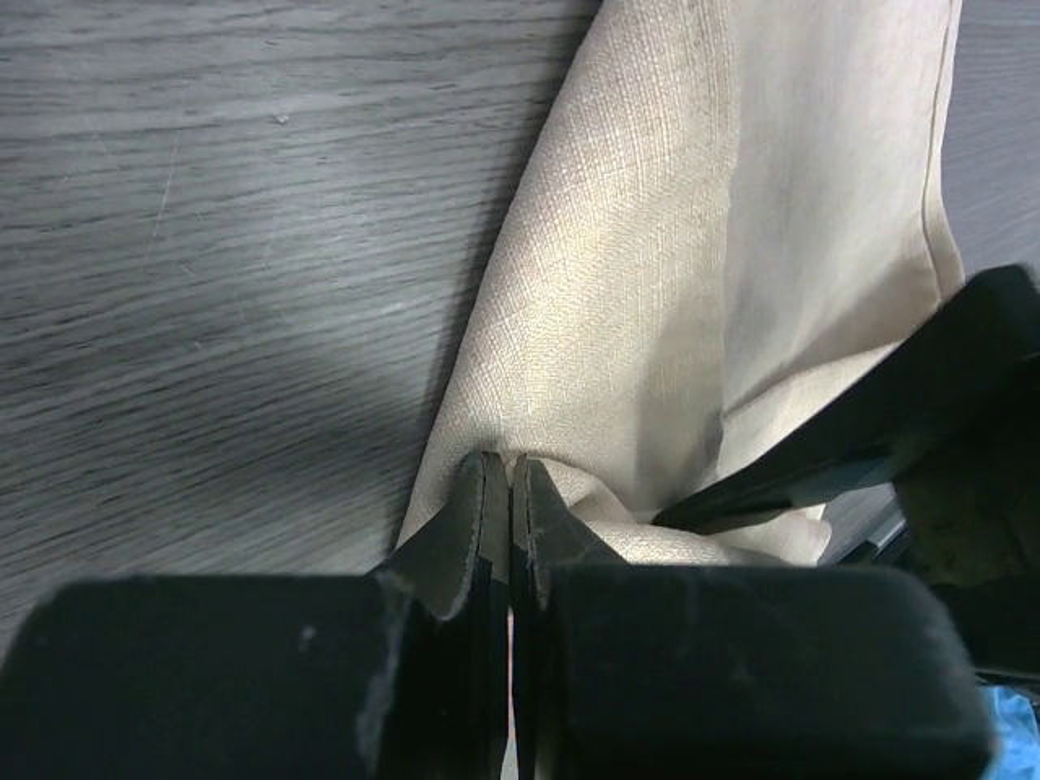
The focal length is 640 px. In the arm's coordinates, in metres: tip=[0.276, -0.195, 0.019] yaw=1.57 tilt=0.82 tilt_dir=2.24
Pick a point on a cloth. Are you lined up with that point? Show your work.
Cloth: at (723, 239)
Where the gripper would land, going straight down: (485, 458)
Gap right in the picture ≈ 0.069 m
Gap up in the picture ≈ 0.047 m
Picture right, in the arm's axes = (cos(yaw), sin(yaw)) = (cos(1.57), sin(1.57)) = (0.001, 1.000)
Picture up, in the arm's axes = (-sin(yaw), cos(yaw)) = (-1.000, 0.001)
Move = gap right × picture right + gap up × picture up = 0.069 × (0.001, 1.000) + 0.047 × (-1.000, 0.001) = (-0.047, 0.069) m
Target = tip + move = (0.276, -0.195) + (-0.047, 0.069) = (0.229, -0.126) m
Length of the move = √((-0.047)² + 0.069²) = 0.083 m
Lined up (within 0.02 m)? 0.083 ≥ 0.02, so no
